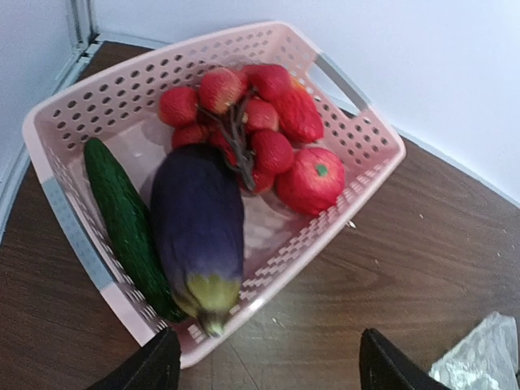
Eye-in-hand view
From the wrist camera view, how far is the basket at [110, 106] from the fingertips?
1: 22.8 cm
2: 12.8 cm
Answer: 1
